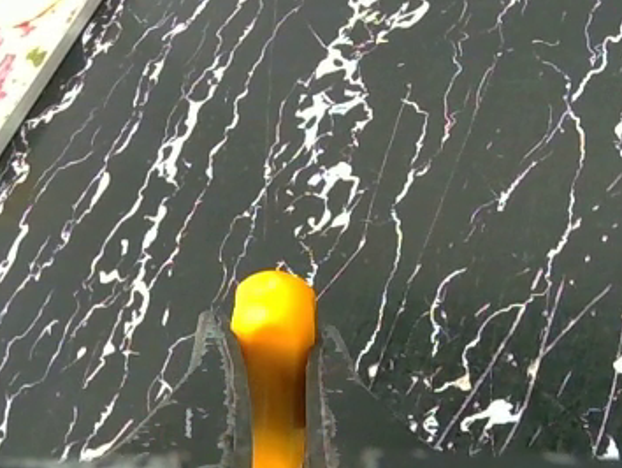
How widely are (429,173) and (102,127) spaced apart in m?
0.267

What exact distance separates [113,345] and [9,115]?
0.269 m

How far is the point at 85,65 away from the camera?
55.5cm

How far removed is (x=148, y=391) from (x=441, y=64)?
22.6 cm

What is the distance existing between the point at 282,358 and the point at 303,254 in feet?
0.723

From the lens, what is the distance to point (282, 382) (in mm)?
124

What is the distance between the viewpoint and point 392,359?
0.287 meters

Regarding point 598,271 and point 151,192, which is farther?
point 151,192

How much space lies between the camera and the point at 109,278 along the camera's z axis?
402mm

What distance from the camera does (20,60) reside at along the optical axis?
0.608 metres

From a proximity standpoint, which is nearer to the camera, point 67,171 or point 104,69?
point 67,171

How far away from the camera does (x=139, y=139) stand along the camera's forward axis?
1.516 feet

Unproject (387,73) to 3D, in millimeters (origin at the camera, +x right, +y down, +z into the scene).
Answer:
(41, -87, 377)

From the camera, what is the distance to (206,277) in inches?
14.35

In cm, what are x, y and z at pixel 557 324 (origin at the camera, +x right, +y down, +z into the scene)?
(9.3, 3.4, 26.1)

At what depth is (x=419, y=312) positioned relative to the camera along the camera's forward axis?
29.3 centimetres

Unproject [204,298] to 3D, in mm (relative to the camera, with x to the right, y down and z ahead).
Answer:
(-56, 34, 357)

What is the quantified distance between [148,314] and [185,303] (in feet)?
0.082

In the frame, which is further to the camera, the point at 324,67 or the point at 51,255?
the point at 51,255

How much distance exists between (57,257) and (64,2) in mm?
295

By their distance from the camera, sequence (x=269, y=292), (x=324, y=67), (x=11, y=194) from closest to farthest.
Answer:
(x=269, y=292) → (x=324, y=67) → (x=11, y=194)

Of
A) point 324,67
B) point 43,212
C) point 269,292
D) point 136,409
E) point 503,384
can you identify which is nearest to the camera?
point 269,292

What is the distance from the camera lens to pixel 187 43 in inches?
19.50
